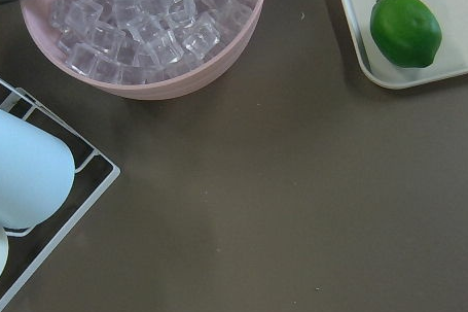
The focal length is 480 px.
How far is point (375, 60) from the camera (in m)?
0.436
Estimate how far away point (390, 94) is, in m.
0.431
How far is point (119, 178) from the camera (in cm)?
43.6
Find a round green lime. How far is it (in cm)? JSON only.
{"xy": [407, 31], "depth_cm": 39.4}
